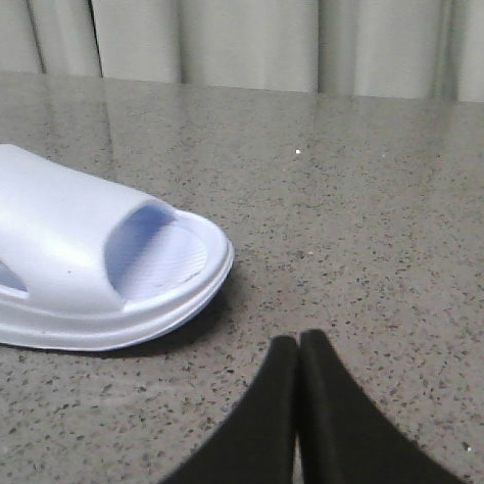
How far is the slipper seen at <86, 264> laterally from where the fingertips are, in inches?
3.3 inches left.
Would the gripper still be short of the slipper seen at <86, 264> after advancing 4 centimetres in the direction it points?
Yes.
